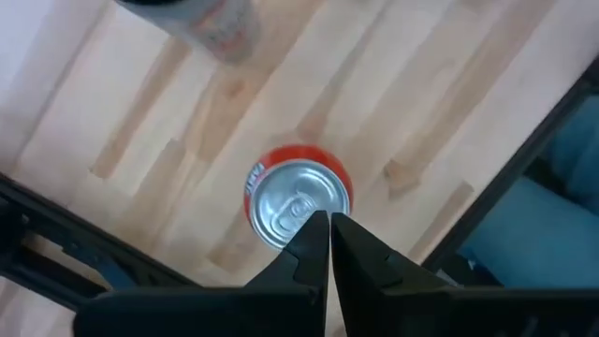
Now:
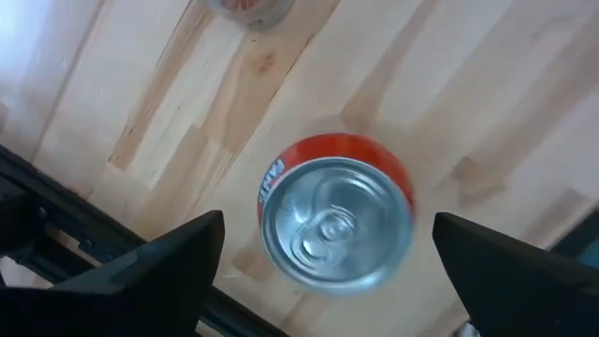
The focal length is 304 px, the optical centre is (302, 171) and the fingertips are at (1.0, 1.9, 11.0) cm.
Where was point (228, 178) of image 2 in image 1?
[204, 183]
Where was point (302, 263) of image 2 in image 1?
[278, 234]
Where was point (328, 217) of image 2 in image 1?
[296, 201]
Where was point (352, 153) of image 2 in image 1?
[309, 157]
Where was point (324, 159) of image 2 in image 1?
[291, 161]
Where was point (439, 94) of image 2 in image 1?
[371, 111]
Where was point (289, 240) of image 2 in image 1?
[269, 218]
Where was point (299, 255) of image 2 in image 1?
[276, 228]
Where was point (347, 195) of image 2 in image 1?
[307, 186]
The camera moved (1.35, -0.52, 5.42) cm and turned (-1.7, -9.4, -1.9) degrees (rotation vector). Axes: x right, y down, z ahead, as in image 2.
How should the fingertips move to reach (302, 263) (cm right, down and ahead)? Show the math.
Same point in image 1: (278, 234)
Lens distortion: small
Corrected for the turn = (278, 234) rotated by (1.7, 9.4, 1.9) degrees = (326, 225)
Parallax in y = 225 - 263 = -38 px
Pixels from centre = 225 - 171 = 54 px
Depth = (focal length * move down - pixels from centre * move ahead) / parallax = (304 * (-0.52) - 54 * 5.42) / (-38) = (-158.08 - 292.68) / (-38) = -450.76 / (-38) = 11.9 cm
Right of the camera = (x - centre x) * depth / focal length = (302 - 302) * 11.9 / 304 = 0.0 cm
Down from the camera = (y - centre y) * depth / focal length = (263 - 171) * 11.9 / 304 = 3.6 cm
Offset = (right, down, depth) - fingertips = (0.0, 3.6, 11.9) - (1.0, 1.9, 11.0) = (-1.0, 1.7, 0.9) cm
Is that point where the fingertips would close? no
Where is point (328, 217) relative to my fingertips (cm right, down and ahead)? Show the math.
Same point in image 1: (296, 201)
Lens distortion: small
Corrected for the turn = (296, 201) rotated by (1.7, 9.4, 1.9) degrees = (345, 193)
Parallax in y = 193 - 217 = -24 px
Pixels from centre = 193 - 171 = 22 px
Depth = (focal length * move down - pixels from centre * move ahead) / parallax = (304 * (-0.52) - 22 * 5.42) / (-24) = (-158.08 - 119.24) / (-24) = -277.32 / (-24) = 11.6 cm
Right of the camera = (x - centre x) * depth / focal length = (328 - 302) * 11.6 / 304 = 1.0 cm
Down from the camera = (y - centre y) * depth / focal length = (217 - 171) * 11.6 / 304 = 1.8 cm
Offset = (right, down, depth) - fingertips = (1.0, 1.8, 11.6) - (1.0, 1.9, 11.0) = (0.0, -0.1, 0.6) cm
Is that point where the fingertips would close? maybe
